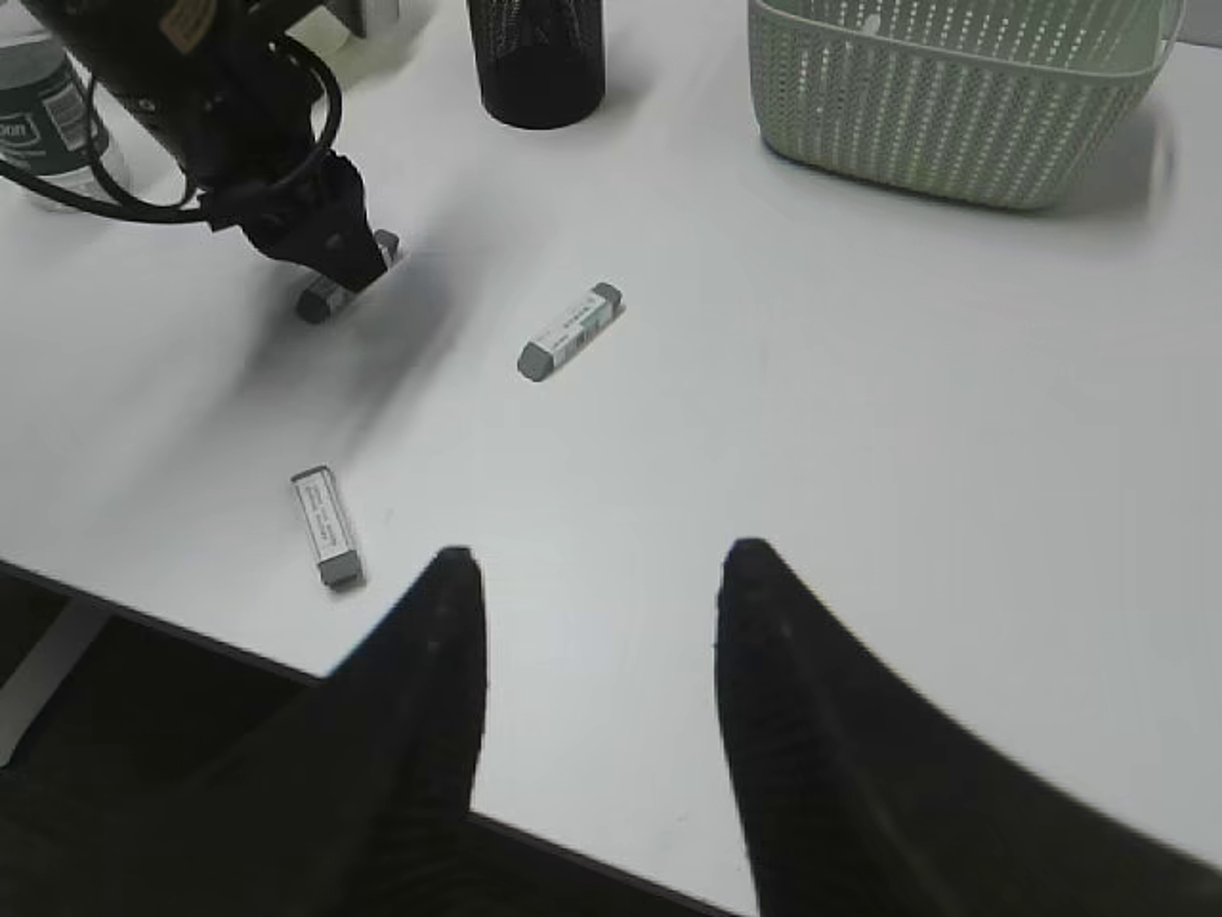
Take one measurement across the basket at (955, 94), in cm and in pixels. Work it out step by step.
True size ~ 18.7 cm
Edge pixels: (755, 106), (1138, 106)
Size in pixels = 1138 - 755 = 383 px
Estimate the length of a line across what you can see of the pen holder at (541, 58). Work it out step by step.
True size ~ 7.5 cm
Edge pixels: (476, 64), (606, 64)
Size in pixels = 606 - 476 = 130 px
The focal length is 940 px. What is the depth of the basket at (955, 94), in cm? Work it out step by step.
Depth = focal length * true size / size in pixels = 940 * 18.7 / 383 = 45.9 cm
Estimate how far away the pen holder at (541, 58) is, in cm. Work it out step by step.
Depth = focal length * true size / size in pixels = 940 * 7.5 / 130 = 54.2 cm
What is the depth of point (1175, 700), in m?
0.340
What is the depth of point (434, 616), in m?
0.096
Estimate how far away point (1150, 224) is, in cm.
49.7
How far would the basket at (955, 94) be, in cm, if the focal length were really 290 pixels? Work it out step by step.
Depth = focal length * true size / size in pixels = 290 * 18.7 / 383 = 14.2 cm
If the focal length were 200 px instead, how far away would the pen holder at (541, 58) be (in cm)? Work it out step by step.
Depth = focal length * true size / size in pixels = 200 * 7.5 / 130 = 11.5 cm
